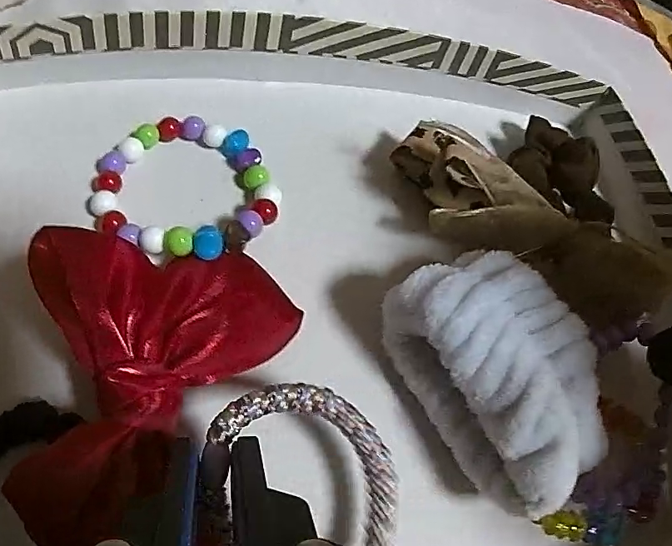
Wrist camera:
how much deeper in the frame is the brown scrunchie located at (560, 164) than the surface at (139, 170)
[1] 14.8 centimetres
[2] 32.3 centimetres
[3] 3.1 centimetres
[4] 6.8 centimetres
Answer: [3] 3.1 centimetres
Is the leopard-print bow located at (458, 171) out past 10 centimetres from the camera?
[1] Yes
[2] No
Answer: [1] Yes
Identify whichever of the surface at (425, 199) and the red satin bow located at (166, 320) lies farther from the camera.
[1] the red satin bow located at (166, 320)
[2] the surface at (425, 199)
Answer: [2] the surface at (425, 199)
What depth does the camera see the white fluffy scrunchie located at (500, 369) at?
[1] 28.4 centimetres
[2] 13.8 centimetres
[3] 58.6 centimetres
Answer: [2] 13.8 centimetres
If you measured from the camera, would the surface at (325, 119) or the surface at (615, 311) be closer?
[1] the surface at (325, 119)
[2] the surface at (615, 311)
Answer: [2] the surface at (615, 311)
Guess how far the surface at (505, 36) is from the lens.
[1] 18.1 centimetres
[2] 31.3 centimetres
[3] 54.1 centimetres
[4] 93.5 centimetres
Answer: [2] 31.3 centimetres
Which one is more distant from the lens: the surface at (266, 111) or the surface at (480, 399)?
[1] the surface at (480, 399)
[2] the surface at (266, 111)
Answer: [2] the surface at (266, 111)
